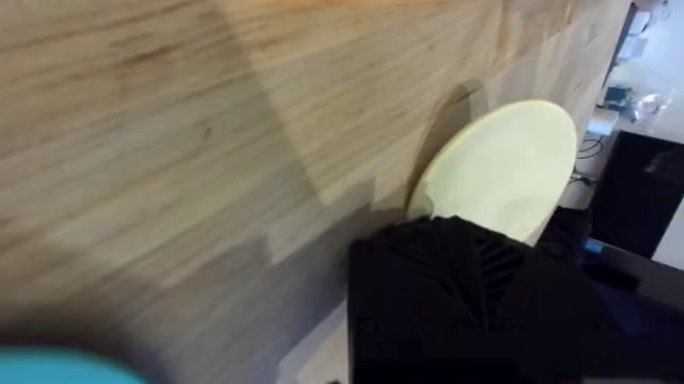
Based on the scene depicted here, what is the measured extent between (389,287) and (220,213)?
70mm

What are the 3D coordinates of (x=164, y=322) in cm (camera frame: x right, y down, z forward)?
(-4.4, 3.2, 9.8)

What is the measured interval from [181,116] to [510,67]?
0.782 feet

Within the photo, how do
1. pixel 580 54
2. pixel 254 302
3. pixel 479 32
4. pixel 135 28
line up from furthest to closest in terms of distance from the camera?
pixel 580 54 > pixel 479 32 > pixel 254 302 > pixel 135 28

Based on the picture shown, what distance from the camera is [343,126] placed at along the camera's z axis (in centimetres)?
13.1

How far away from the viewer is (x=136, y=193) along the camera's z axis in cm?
8.1

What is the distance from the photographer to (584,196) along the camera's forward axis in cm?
219.6

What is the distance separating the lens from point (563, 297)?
0.14 metres

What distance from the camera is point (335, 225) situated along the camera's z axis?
0.15 meters

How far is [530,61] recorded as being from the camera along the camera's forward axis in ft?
0.96

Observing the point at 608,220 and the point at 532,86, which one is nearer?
the point at 532,86

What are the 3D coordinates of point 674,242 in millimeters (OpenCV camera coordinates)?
(1645, 228, 1905)

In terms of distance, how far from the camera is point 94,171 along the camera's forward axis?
0.240 feet

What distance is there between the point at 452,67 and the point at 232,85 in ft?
0.42

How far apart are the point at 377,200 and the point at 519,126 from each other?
81mm

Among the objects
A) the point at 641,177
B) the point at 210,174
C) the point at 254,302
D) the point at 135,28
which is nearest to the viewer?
the point at 135,28

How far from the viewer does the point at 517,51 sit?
259 mm

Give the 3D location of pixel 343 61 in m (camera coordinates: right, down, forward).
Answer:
(0.001, -0.042, 0.120)

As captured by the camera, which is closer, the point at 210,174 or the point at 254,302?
the point at 210,174

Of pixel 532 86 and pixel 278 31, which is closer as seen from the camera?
pixel 278 31

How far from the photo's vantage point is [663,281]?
1.93m

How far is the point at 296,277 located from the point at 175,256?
5.3 centimetres

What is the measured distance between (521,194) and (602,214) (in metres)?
2.24
